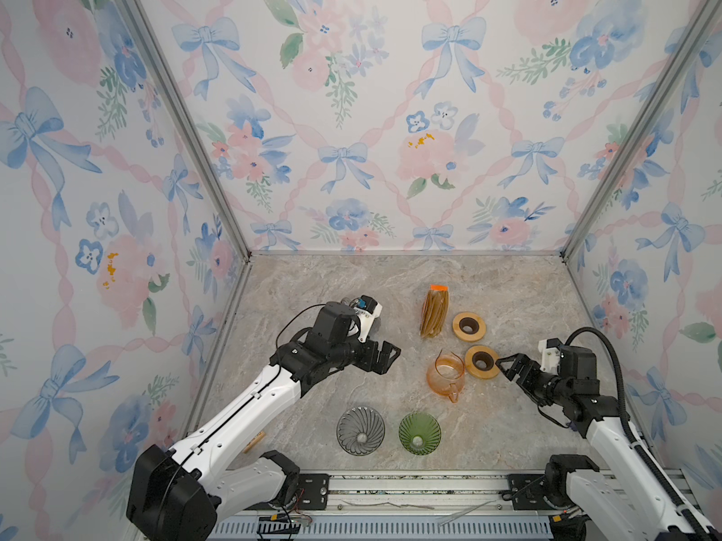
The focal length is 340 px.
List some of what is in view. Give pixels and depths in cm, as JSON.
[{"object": "orange glass carafe", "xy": [443, 379], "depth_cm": 95.2}, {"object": "green glass dripper", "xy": [419, 433], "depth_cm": 82.1}, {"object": "grey glass dripper", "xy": [361, 430], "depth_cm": 82.3}, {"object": "aluminium mounting rail", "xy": [321, 495], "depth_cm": 75.0}]
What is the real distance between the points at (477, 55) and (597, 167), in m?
0.513
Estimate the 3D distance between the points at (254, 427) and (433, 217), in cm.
90.7
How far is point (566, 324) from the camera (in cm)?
106.2
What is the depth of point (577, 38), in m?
0.781
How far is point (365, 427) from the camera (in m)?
0.819
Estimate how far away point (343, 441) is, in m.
0.754
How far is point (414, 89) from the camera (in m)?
0.869
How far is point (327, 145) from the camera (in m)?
0.980
